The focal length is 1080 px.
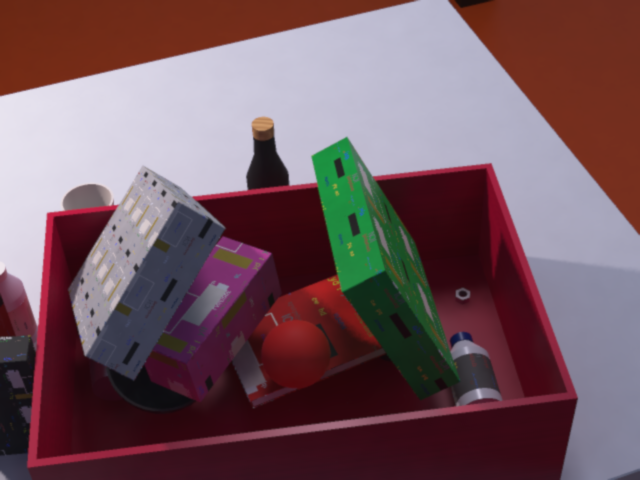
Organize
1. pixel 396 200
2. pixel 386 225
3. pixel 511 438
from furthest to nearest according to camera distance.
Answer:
pixel 396 200 > pixel 386 225 > pixel 511 438

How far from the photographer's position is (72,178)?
1742mm

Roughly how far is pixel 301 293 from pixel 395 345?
266 millimetres

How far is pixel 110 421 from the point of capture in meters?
1.396

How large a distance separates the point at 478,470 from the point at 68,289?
0.583 m

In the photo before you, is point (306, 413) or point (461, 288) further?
point (461, 288)

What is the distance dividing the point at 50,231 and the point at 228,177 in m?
0.390

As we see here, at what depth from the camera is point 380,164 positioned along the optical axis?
1.739 metres

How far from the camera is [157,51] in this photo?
11.906 feet

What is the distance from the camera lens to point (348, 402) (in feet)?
4.606

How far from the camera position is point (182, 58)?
1.966 m

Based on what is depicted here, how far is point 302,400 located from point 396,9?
0.928m

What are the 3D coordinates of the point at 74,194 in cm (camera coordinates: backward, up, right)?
(-159.1, 6.7, -36.0)

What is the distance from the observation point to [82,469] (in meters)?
1.168

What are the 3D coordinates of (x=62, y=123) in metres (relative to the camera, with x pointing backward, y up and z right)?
(-1.844, 0.198, -0.438)

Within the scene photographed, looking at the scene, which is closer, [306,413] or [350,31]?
[306,413]

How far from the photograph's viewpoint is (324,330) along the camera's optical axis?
1406mm
